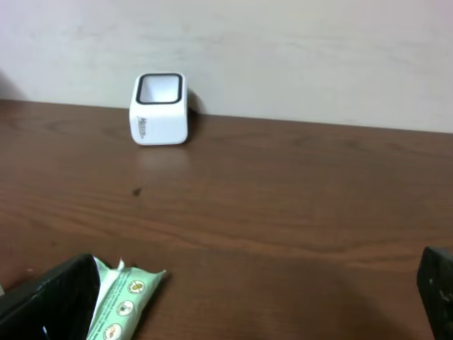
Prompt: Does dragging the scanner at (158, 108) rightward take it away from the middle of the image?
(A) no (B) yes
Response: (A)

Prompt: With 12 o'clock as straight ahead, which is closer to the direction of the scanner at (158, 108) for a viewer in front of the camera looking back at it: 9 o'clock or 3 o'clock?
(A) 3 o'clock (B) 9 o'clock
Response: (A)

Prompt: Which way, left or right, should the mint-green packet at (123, 300) be pushed, as seen from the camera, to bring it to the middle of the picture?
(A) right (B) left
Response: (A)

